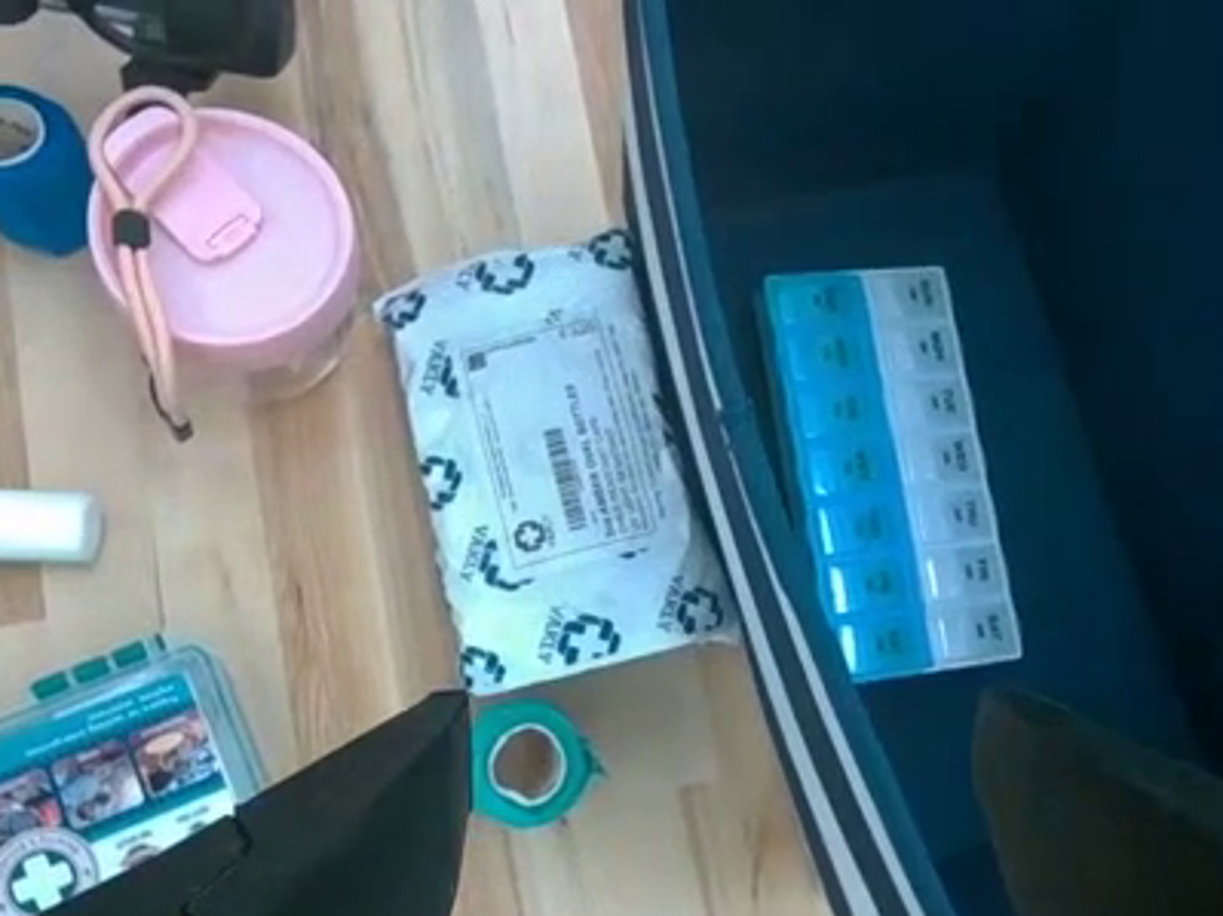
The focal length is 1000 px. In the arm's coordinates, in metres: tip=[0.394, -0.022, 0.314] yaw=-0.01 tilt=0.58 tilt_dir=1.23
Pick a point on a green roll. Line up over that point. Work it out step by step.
Green roll: pixel (528, 764)
Going straight down, the gripper lands at: (509, 738)
Error right in the picture ~ 0.008 m
Error up in the picture ~ -0.010 m
Picture right, in the arm's axes = (cos(yaw), sin(yaw)) = (cos(-0.01), sin(-0.01)) = (1.000, -0.010)
Picture up, in the arm's axes = (-sin(yaw), cos(yaw)) = (0.010, 1.000)
Move = error right * picture right + error up * picture up = 0.008 * (1.000, -0.010) + (-0.010) * (0.010, 1.000) = (0.008, -0.010) m
New position = tip + move = (0.394, -0.022) + (0.008, -0.010) = (0.402, -0.032) m
Distance to move = sqrt(0.008**2 + (-0.010)**2) = 0.013 m
Lined up before the move (within 0.02 m)? 0.013 < 0.02, so yes
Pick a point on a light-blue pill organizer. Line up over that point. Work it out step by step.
Light-blue pill organizer: pixel (893, 464)
Going straight down, the gripper lands at: (509, 738)
Error right in the picture ~ 0.169 m
Error up in the picture ~ 0.122 m
Picture right, in the arm's axes = (cos(yaw), sin(yaw)) = (cos(-0.01), sin(-0.01)) = (1.000, -0.010)
Picture up, in the arm's axes = (-sin(yaw), cos(yaw)) = (0.010, 1.000)
Move = error right * picture right + error up * picture up = 0.169 * (1.000, -0.010) + 0.122 * (0.010, 1.000) = (0.170, 0.120) m
New position = tip + move = (0.394, -0.022) + (0.170, 0.120) = (0.564, 0.098) m
Distance to move = sqrt(0.170**2 + 0.120**2) = 0.208 m
Lined up before the move (within 0.02 m)? 0.208 >= 0.02, so no
